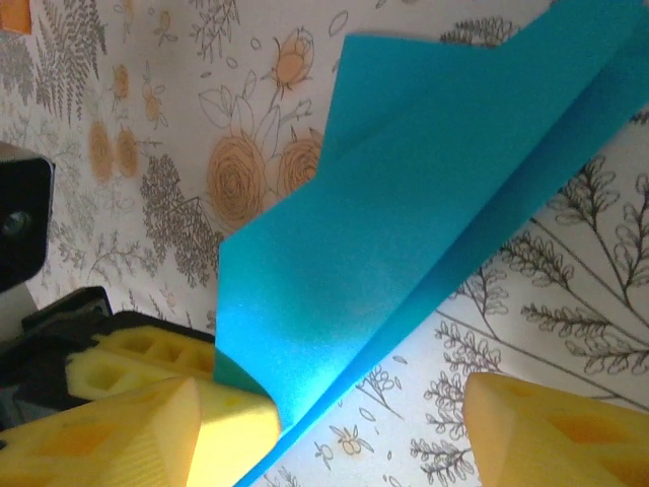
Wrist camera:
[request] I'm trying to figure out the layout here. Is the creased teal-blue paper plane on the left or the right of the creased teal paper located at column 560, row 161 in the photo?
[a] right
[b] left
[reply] [b]
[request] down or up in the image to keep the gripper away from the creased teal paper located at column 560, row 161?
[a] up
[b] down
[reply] [b]
